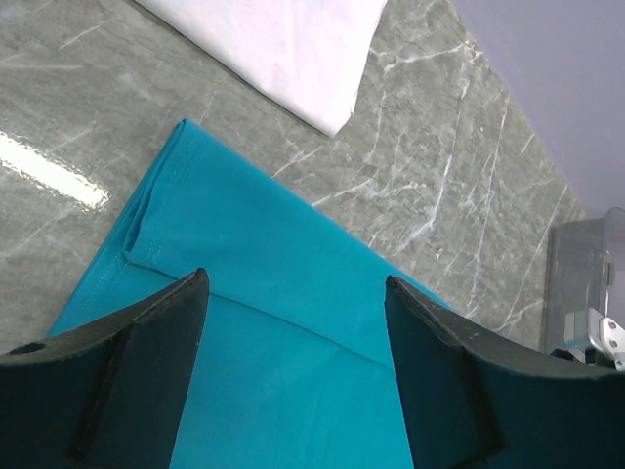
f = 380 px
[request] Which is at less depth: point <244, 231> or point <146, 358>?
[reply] Point <146, 358>, I think.
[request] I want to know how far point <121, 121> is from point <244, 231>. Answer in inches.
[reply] Straight line: 4.6 inches.
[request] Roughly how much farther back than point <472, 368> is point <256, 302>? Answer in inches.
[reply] It's 9.7 inches farther away.
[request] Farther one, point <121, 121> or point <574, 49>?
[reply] My answer is point <574, 49>.
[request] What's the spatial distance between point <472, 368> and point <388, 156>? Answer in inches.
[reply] Looks like 14.4 inches.
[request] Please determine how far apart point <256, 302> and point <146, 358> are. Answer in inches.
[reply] Looks like 8.8 inches.
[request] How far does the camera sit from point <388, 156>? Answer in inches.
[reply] Its depth is about 16.3 inches.
